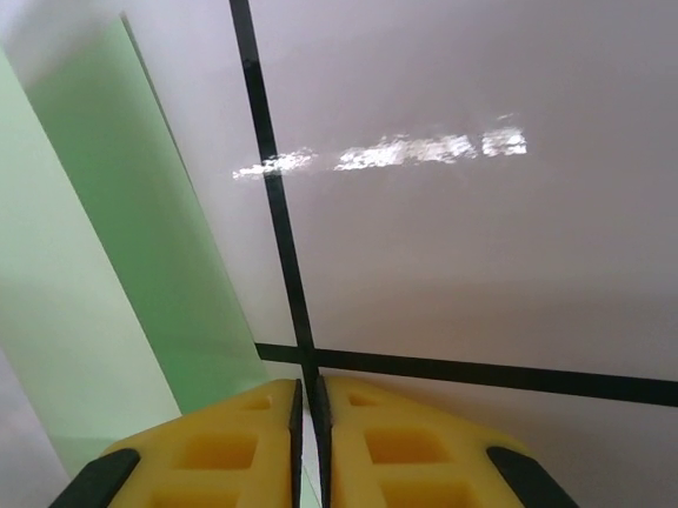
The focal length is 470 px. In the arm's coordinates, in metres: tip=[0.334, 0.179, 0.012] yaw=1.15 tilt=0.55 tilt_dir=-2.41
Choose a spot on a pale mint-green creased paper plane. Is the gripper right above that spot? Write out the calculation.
Pale mint-green creased paper plane: pixel (104, 293)
Spot straight below the gripper: (316, 396)
Offset right in the picture ≈ -0.061 m
Offset up in the picture ≈ 0.012 m
Picture right, in the arm's axes = (cos(yaw), sin(yaw)) = (cos(1.15), sin(1.15)) = (0.408, 0.913)
Picture up, in the arm's axes = (-sin(yaw), cos(yaw)) = (-0.913, 0.408)
Move = offset right × picture right + offset up × picture up = -0.061 × (0.408, 0.913) + 0.012 × (-0.913, 0.408) = (-0.036, -0.051) m
New position = tip + move = (0.334, 0.179) + (-0.036, -0.051) = (0.298, 0.128) m
Length of the move = √((-0.036)² + (-0.051)²) = 0.062 m
Lined up (within 0.02 m)? 0.062 ≥ 0.02, so no
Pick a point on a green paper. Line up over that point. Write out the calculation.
Green paper: pixel (4, 205)
Spot straight below the gripper: (316, 396)
Offset right in the picture ≈ -0.099 m
Offset up in the picture ≈ 0.032 m
Picture right, in the arm's axes = (cos(yaw), sin(yaw)) = (cos(1.15), sin(1.15)) = (0.408, 0.913)
Picture up, in the arm's axes = (-sin(yaw), cos(yaw)) = (-0.913, 0.408)
Move = offset right × picture right + offset up × picture up = -0.099 × (0.408, 0.913) + 0.032 × (-0.913, 0.408) = (-0.070, -0.077) m
New position = tip + move = (0.334, 0.179) + (-0.070, -0.077) = (0.264, 0.102) m
Length of the move = √((-0.070)² + (-0.077)²) = 0.104 m
Lined up to begin with (within 0.02 m)? 0.104 ≥ 0.02, so no
